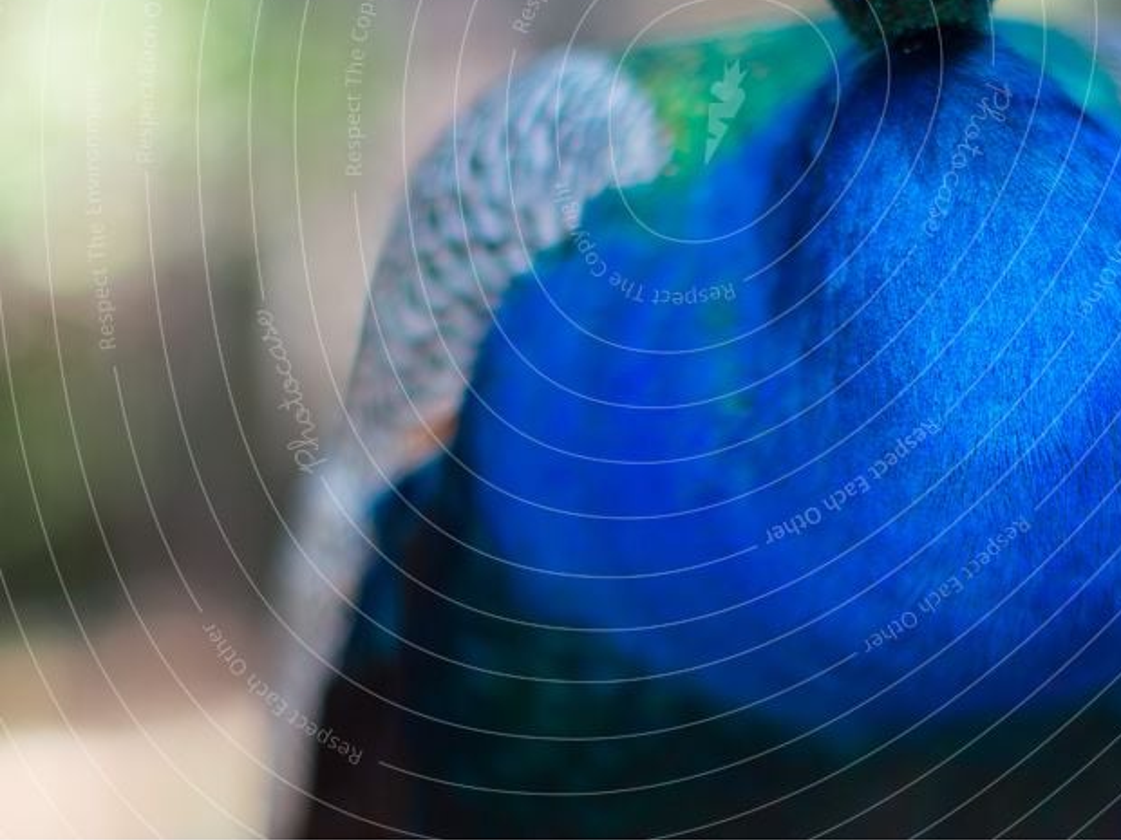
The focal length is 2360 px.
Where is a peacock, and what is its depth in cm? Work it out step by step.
Position in the image: (810, 403)
Endpoints: (467, 828), (1109, 33)
Size in the image = sqrt((1109 - 467)^2 + (828 - 33)^2) = 1022 px
Real size ≈ 29.0 cm
Distance = focal length * real size / size in the image = 2360 * 29.0 / 1022 = 67.0 cm
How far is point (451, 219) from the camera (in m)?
0.824
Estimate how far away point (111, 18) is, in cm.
93.0
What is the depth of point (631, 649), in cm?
66.9
